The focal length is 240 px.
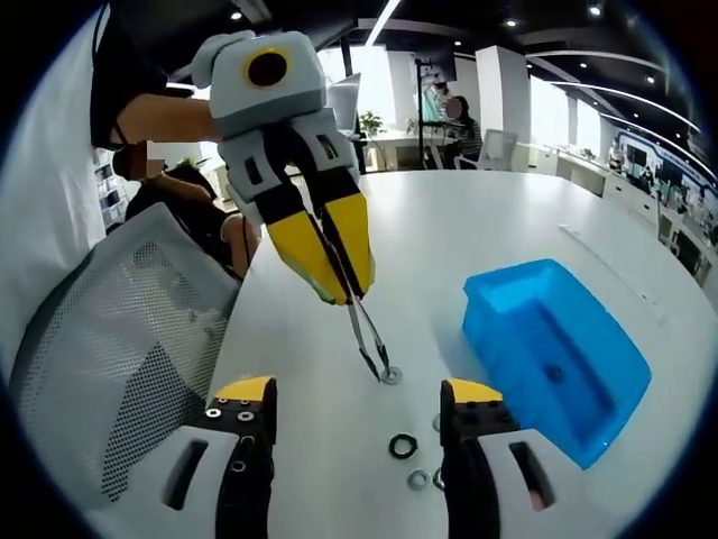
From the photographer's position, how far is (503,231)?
1.107 ft

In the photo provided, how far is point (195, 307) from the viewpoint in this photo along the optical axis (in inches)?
8.70

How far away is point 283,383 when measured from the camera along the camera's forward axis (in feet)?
0.56

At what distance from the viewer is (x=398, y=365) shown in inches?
6.96

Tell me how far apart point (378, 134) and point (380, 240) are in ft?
9.41

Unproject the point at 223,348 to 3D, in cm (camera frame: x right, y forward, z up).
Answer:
(-13.6, 19.9, -7.3)

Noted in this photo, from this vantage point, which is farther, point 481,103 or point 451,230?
point 481,103

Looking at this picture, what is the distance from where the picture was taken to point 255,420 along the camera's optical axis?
6.8 centimetres

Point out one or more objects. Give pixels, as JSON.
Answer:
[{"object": "tweezers", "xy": [359, 326]}]

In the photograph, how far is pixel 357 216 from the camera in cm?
11.0

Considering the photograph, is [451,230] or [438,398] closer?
[438,398]

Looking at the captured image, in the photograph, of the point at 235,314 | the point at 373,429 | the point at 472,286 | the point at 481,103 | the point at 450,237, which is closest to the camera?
the point at 373,429

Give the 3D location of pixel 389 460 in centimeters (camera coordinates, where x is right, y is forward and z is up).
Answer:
(1.8, 11.6, -11.8)

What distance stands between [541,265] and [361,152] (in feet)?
2.83

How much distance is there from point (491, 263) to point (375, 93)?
157.30 inches

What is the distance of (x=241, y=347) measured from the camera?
201 millimetres

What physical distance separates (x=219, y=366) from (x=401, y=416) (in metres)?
0.17

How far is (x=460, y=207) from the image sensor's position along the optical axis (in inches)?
16.80
